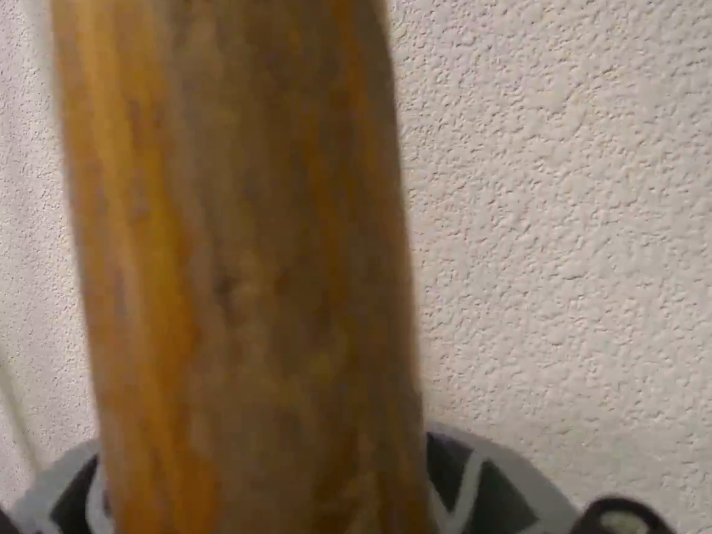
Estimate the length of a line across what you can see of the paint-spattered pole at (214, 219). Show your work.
Real span: about 3.8 cm
Edges: (75, 232), (403, 202)
Span in the image = sqrt((403 - 75)^2 + (232 - 202)^2) = 329 px
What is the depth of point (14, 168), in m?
0.45
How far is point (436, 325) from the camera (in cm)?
27.6
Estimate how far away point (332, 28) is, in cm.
6.3
